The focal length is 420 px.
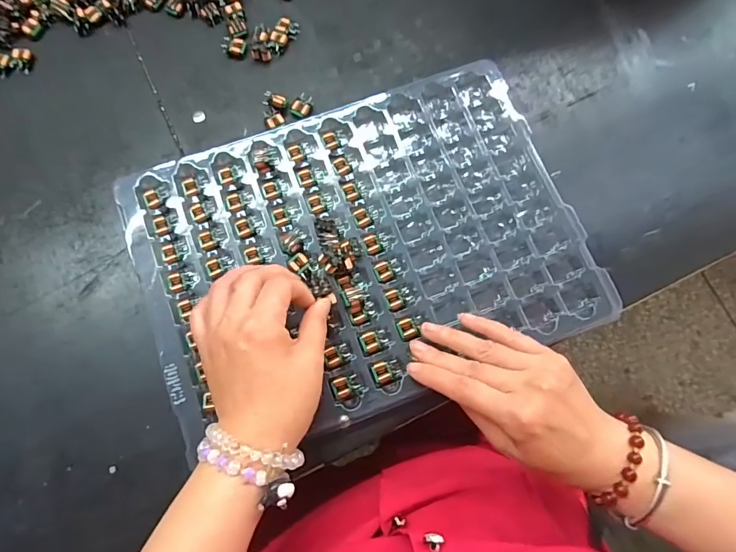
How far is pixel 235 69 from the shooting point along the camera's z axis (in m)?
0.37

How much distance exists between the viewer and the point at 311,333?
0.900 ft

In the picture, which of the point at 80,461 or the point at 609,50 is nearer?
the point at 80,461

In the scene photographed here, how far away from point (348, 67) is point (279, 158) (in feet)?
0.37

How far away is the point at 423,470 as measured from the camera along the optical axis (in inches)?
12.83

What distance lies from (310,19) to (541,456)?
401mm

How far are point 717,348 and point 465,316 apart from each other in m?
1.09

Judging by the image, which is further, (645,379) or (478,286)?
(645,379)

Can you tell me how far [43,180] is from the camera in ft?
1.10

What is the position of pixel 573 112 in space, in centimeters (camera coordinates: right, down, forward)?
(18.2, -14.6, 38.7)

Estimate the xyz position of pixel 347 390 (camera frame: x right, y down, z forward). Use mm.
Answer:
(-16, 85, 310)

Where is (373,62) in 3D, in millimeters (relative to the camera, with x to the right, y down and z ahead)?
(3, -193, 382)

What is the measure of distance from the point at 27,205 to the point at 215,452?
26.9 cm

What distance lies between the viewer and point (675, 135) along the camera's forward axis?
38.5 centimetres

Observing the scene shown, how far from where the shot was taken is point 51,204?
332 mm

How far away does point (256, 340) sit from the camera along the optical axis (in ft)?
0.79

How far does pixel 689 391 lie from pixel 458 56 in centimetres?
106.6

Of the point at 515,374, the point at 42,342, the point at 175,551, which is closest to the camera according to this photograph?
the point at 175,551

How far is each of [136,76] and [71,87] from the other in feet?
0.18

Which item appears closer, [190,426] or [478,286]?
[190,426]

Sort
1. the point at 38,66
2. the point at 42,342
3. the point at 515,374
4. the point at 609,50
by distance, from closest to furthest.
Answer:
the point at 515,374 → the point at 42,342 → the point at 38,66 → the point at 609,50

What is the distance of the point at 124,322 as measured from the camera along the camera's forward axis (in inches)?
12.56

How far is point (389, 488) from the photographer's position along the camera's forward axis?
0.31 m
